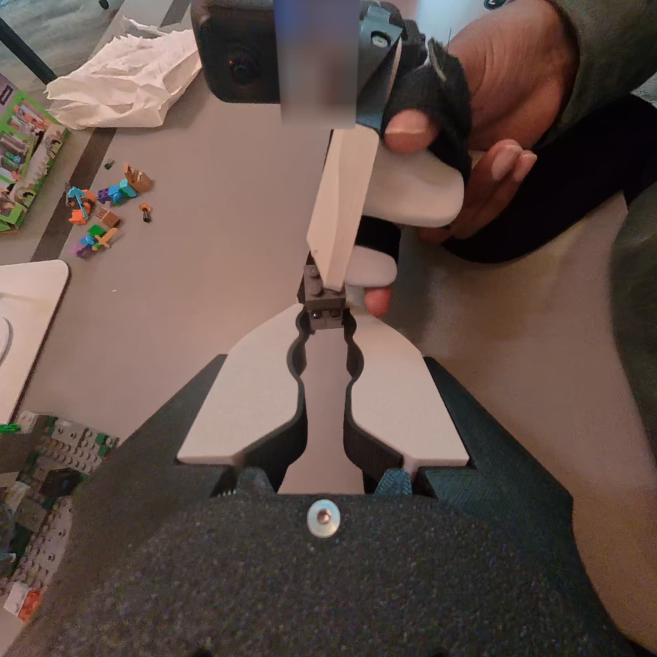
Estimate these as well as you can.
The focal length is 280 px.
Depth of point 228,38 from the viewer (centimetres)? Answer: It's about 13.8 cm away.
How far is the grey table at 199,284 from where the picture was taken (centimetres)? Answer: Around 27.2 cm.
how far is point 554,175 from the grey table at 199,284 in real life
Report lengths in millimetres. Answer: Somewhere around 310 mm.
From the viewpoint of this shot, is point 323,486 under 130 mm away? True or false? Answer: False
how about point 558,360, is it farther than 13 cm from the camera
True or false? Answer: True
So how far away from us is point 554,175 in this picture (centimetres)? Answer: Point 554,175 sits about 20.3 cm away.
